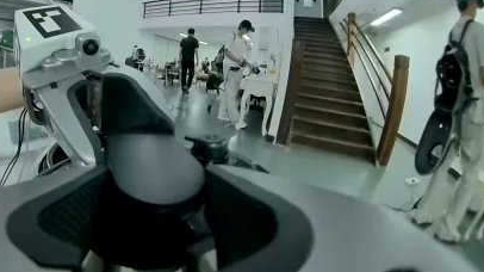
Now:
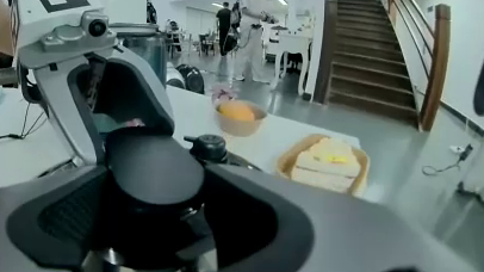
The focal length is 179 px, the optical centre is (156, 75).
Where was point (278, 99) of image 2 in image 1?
[242, 139]
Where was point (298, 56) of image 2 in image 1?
[262, 98]
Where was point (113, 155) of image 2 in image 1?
on the gripper
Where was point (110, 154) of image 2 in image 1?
on the gripper
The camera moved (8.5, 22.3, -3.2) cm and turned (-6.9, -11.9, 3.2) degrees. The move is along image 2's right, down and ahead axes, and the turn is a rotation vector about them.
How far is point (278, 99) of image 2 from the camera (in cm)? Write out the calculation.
Same point in image 1: (242, 139)
Lens distortion: too large to triangulate
Depth by eye ≈ 188.8 cm
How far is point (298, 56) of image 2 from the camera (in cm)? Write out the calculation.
Same point in image 1: (262, 98)
Lens distortion: too large to triangulate
Depth by eye ≈ 281.6 cm
